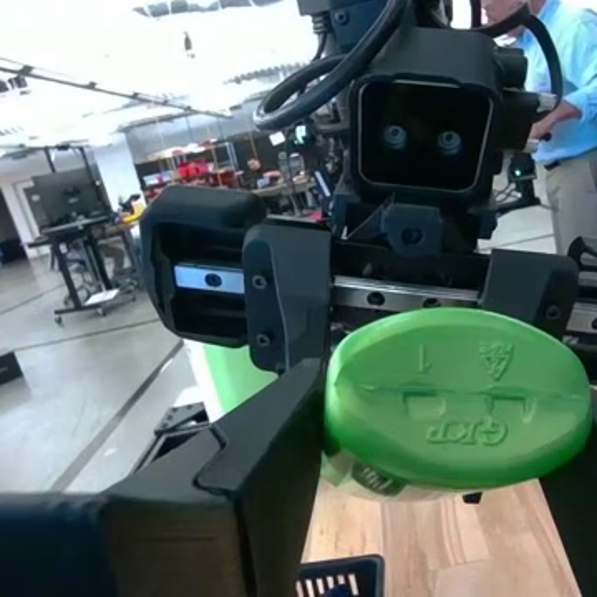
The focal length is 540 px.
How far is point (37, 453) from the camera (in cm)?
284.6
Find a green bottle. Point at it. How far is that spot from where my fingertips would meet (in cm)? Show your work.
Where the fingertips would meet: pixel (426, 397), depth ≈ 11.0 cm
Green bottle: pixel (460, 388), depth ≈ 7.9 cm
Ahead = object depth - fingertip depth = 7.9 - 11.0 = -3.1 cm
Right of the fingertips ≈ 0.2 cm
Down from the fingertips ≈ -0.7 cm
Straight-line distance = sqrt(ahead^2 + right^2 + down^2) = sqrt((-3.1)^2 + 0.2^2 + (-0.7)^2) = 3.2 cm
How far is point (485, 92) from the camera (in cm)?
17.1
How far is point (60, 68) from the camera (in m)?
4.51
